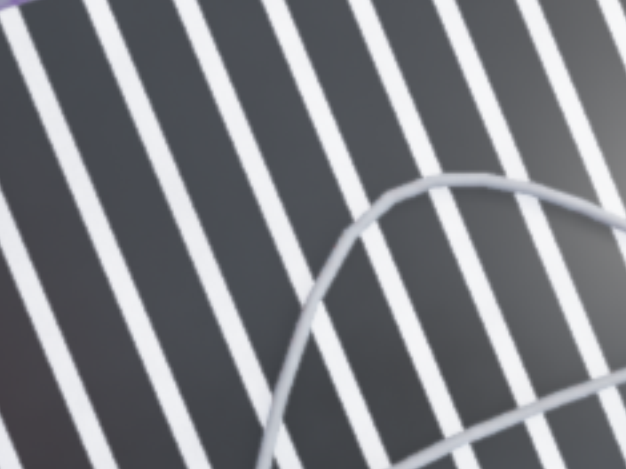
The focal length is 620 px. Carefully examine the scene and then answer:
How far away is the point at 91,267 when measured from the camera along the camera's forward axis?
174 millimetres

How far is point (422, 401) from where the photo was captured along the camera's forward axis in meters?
0.158

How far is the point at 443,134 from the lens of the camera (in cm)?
16.7

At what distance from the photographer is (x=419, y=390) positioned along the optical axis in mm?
158

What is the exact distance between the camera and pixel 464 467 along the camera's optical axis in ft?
0.506

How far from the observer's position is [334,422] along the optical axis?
16.0 centimetres

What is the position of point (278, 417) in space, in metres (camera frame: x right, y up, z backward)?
(-0.008, -0.047, -0.159)

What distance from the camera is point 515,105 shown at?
0.165 metres

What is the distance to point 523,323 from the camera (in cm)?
15.7

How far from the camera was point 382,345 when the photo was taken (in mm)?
161
